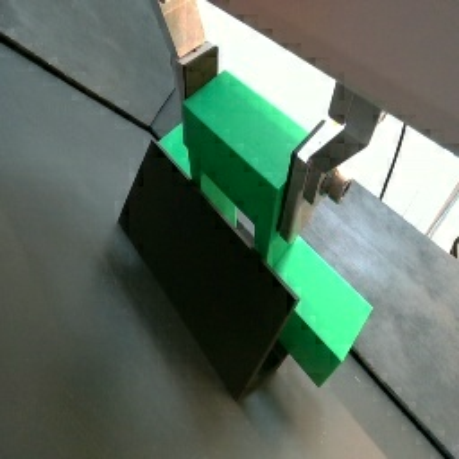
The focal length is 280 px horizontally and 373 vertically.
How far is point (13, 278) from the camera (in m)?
0.105
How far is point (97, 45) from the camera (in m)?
0.421
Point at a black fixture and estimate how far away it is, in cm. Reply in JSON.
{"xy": [207, 287], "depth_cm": 15.1}
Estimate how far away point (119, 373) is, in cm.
10.5
